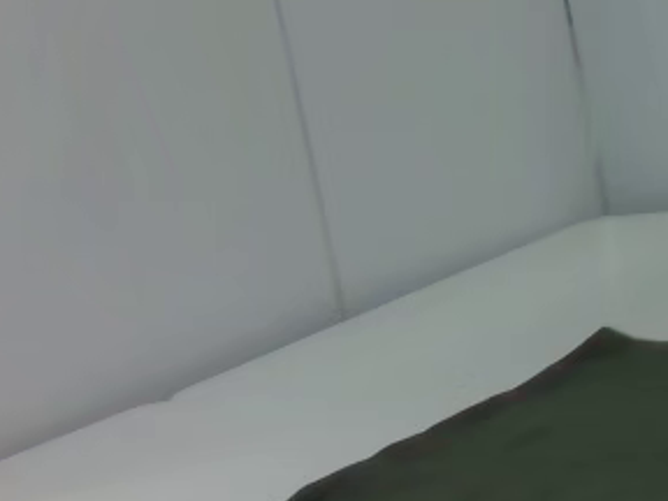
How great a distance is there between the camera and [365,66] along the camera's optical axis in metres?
1.31

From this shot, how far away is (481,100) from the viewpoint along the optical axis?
1.41 m

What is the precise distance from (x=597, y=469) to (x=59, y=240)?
526mm

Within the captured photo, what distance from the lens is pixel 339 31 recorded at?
50.63 inches

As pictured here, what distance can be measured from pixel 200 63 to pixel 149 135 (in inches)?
3.24

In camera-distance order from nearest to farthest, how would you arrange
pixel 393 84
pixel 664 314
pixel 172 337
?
pixel 664 314 < pixel 172 337 < pixel 393 84

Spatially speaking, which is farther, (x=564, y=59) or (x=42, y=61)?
(x=564, y=59)

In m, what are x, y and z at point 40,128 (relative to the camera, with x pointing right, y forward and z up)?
(-0.220, 1.076, 0.093)

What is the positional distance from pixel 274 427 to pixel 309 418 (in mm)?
24

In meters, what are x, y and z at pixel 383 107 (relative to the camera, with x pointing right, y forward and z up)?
(0.047, 1.320, 0.135)

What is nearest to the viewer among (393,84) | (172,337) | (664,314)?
(664,314)

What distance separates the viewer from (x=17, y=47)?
1.06 m

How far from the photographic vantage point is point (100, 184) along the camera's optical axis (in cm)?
110.9

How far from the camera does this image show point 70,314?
1089mm

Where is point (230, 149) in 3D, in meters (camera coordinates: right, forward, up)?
(-0.087, 1.196, 0.086)

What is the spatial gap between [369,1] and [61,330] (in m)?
0.44

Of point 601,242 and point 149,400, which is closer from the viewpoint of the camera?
point 149,400

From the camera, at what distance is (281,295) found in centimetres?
123.0

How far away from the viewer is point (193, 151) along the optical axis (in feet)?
3.84

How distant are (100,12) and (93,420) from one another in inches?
12.47

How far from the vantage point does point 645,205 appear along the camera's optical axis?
146.8 centimetres

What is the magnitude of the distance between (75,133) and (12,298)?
135 millimetres

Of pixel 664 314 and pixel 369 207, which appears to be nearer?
pixel 664 314
